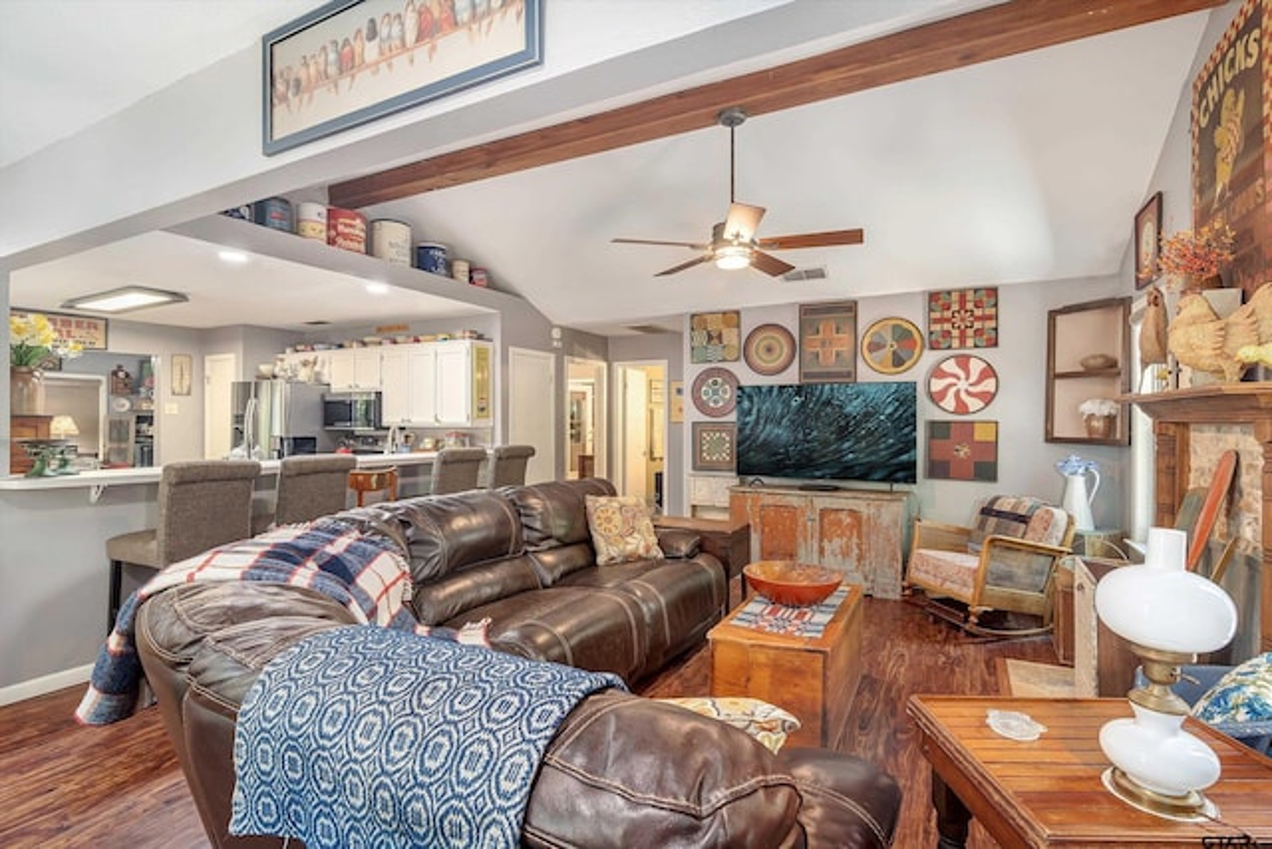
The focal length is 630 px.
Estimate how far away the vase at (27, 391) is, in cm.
308.4
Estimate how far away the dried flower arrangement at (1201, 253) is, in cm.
223.6
